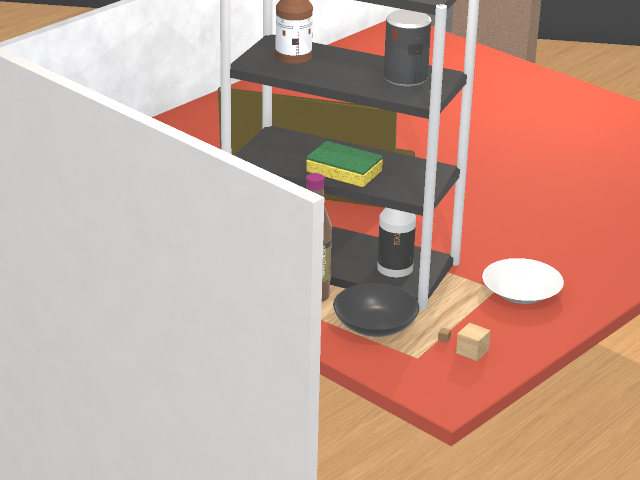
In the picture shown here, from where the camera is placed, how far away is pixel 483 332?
265.7 centimetres

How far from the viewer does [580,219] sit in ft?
10.082

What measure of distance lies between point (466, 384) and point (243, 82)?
3.961 feet

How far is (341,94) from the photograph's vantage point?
2.659m

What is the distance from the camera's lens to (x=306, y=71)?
2723 mm

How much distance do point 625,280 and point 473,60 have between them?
50.1cm

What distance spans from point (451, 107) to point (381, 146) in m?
0.512

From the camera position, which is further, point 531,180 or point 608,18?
point 608,18

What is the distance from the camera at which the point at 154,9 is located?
3305 millimetres

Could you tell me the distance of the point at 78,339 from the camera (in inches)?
97.85

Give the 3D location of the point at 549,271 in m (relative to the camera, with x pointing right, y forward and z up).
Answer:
(0.407, 2.866, -0.056)

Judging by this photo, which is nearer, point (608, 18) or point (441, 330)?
point (441, 330)

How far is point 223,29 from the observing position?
2.685m

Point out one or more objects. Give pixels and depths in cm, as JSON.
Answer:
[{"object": "cube", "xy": [473, 341], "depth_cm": 264.2}, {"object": "bottle", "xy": [396, 242], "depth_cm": 280.9}]

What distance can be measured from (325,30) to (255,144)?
0.926 m

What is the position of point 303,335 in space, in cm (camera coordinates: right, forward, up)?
(-2.1, 209.9, -12.4)

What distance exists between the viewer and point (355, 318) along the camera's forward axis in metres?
2.749

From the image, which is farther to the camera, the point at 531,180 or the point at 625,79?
the point at 625,79
